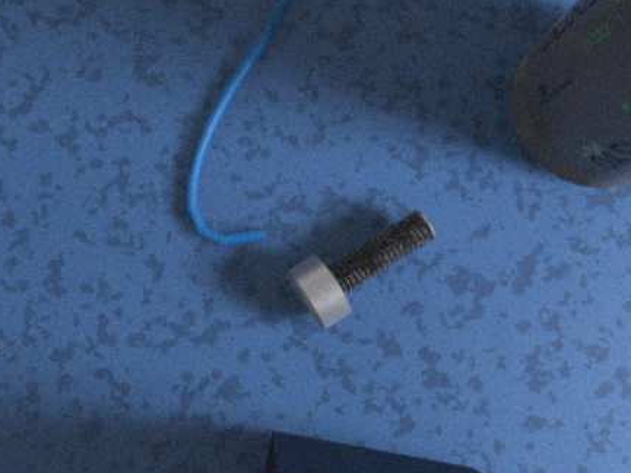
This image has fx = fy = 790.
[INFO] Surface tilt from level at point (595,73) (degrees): 90
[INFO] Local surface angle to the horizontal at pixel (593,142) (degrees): 90
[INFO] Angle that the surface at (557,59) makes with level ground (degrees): 90
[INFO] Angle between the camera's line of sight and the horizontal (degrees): 83
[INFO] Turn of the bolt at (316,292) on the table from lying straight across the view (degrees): 33
